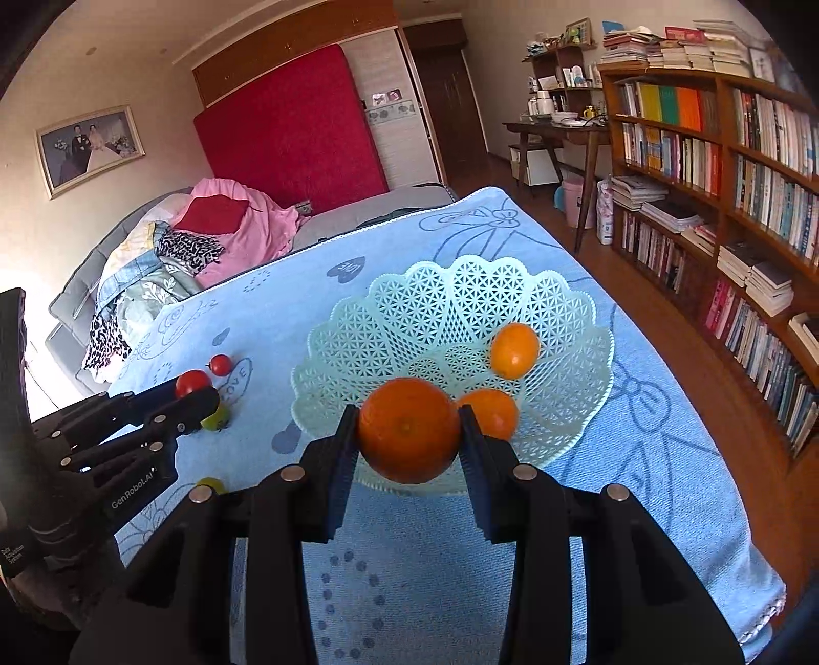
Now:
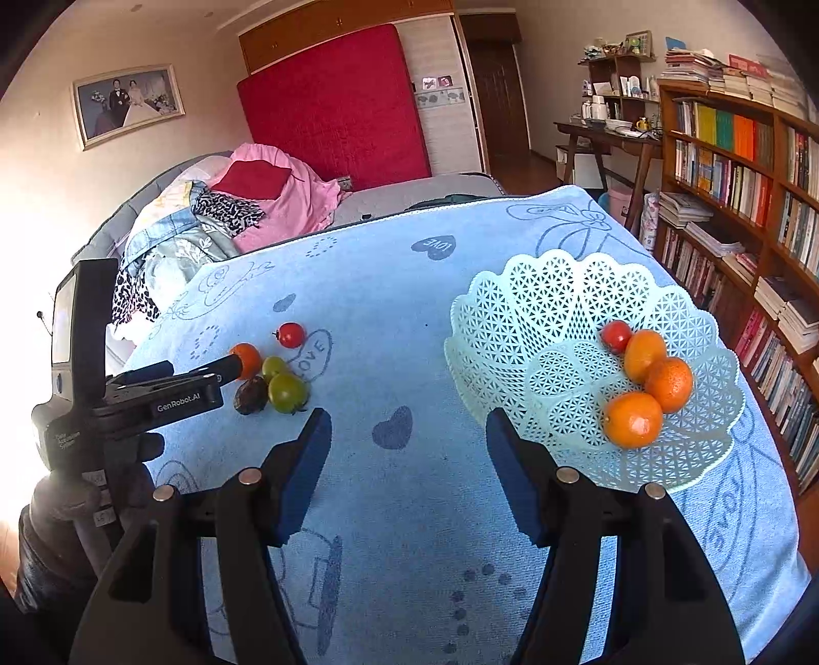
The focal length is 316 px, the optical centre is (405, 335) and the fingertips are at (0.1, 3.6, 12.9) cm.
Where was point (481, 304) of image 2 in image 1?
[344, 327]
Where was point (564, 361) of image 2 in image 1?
[432, 366]
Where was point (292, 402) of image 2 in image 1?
[216, 421]
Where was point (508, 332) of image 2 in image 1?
[376, 348]
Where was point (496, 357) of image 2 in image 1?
[360, 372]
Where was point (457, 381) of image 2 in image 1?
[303, 398]
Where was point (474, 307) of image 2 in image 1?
[336, 331]
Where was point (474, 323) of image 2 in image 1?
[336, 344]
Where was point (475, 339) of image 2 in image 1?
[336, 359]
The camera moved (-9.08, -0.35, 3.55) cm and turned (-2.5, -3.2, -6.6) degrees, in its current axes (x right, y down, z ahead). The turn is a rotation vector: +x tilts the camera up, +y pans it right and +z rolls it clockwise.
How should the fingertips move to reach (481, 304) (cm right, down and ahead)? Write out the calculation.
Same point in image 1: (344, 327)
Lens distortion: small
Corrected for the turn = (344, 327) rotated by (2.5, 3.2, 6.6) degrees = (364, 307)
Shift in x = 364 − 481 = -117 px
Pixels from centre = 364 − 405 = -41 px
Depth = (focal length × move right − pixels from centre × move ahead) ÷ shift = (316 × (-9.08) − (-41) × 3.55) ÷ (-117) = (-2869.28 − (-145.55)) ÷ (-117) = -2723.73 ÷ (-117) = 23.3 cm
Right of the camera ≈ 5.7 cm
Down from the camera ≈ -2.4 cm
From the fingertips = (right, down, depth) − fingertips = (5.7, -2.4, 23.3) − (0.1, 3.6, 12.9) = (5.6, -6.0, 10.4) cm
If I closed now, would that point be between the fingertips? no
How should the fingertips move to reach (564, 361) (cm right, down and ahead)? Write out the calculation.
Same point in image 1: (432, 366)
Lens distortion: too large to triangulate
Depth by eye ≈ 22.6 cm
Right of the camera ≈ 12.6 cm
Down from the camera ≈ 2.0 cm
From the fingertips = (right, down, depth) − fingertips = (12.6, 2.0, 22.6) − (0.1, 3.6, 12.9) = (12.5, -1.6, 9.7) cm
If I closed now, would that point be between the fingertips? no
